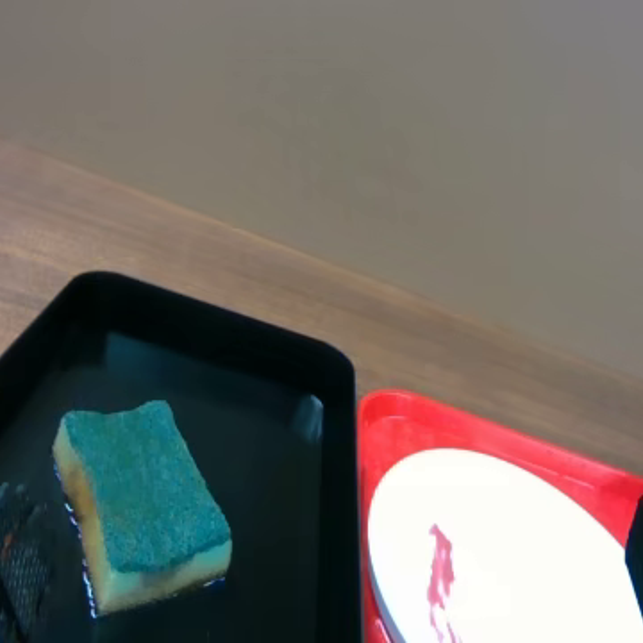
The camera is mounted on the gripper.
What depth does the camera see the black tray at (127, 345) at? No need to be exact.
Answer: 38 cm
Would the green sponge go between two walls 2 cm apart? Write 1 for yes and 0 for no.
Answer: 0
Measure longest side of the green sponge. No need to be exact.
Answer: 9 cm
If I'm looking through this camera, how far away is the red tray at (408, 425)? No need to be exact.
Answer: 42 cm
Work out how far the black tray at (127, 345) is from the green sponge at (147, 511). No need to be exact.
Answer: 16 cm
